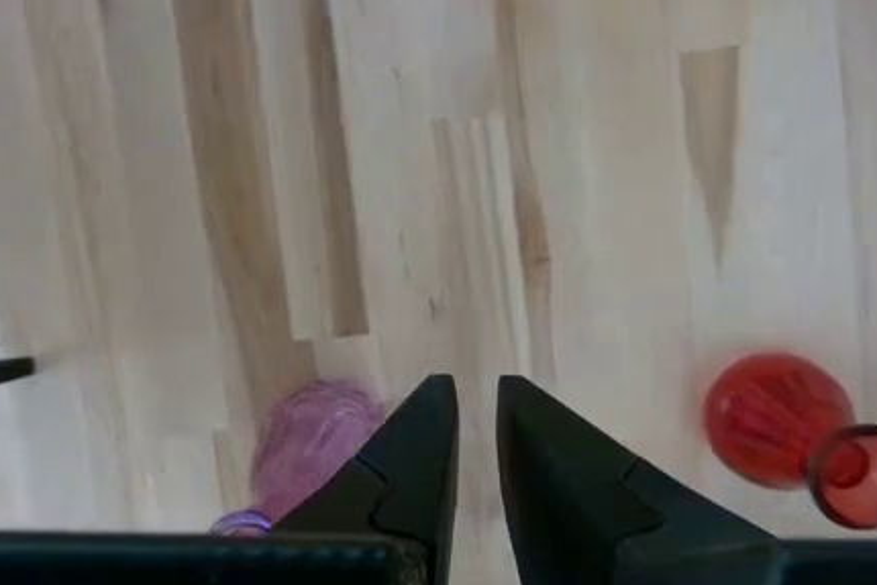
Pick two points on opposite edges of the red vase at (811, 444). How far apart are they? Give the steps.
Physical span ≈ 5.5 cm
Edge pixels: (789, 488), (840, 388)
Span in pixels = √((840 - 789)² + (488 - 388)²) = 112 px
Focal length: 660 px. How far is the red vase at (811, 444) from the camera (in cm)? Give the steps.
Distance = focal length × physical span / span in pixels = 660 × 5.5 / 112 = 32.4 cm
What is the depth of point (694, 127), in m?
0.353
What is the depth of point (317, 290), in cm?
37.5
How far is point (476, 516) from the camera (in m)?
0.379
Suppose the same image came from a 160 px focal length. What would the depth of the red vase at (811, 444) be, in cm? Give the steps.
Distance = focal length × physical span / span in pixels = 160 × 5.5 / 112 = 7.9 cm
